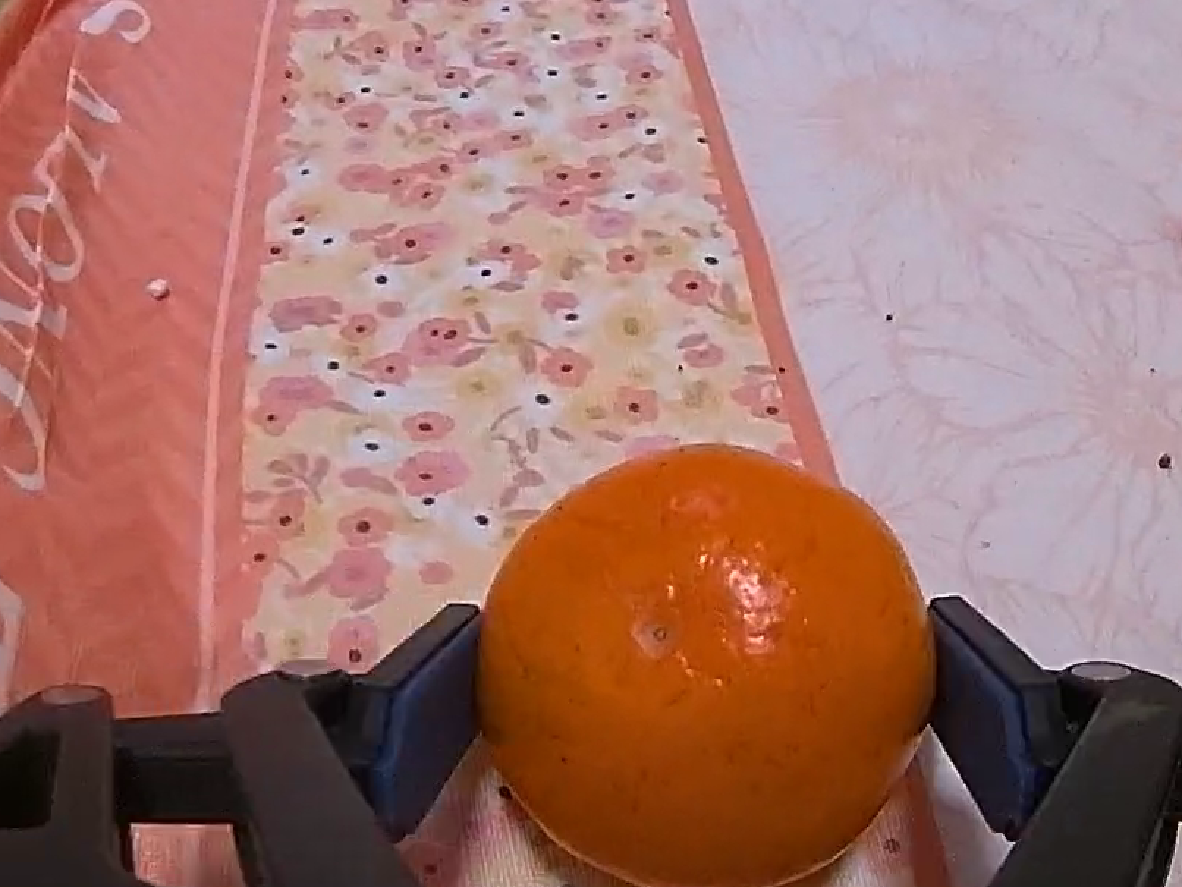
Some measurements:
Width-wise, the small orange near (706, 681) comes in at 5.7 centimetres.
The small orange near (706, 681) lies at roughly 12.1 centimetres from the camera.
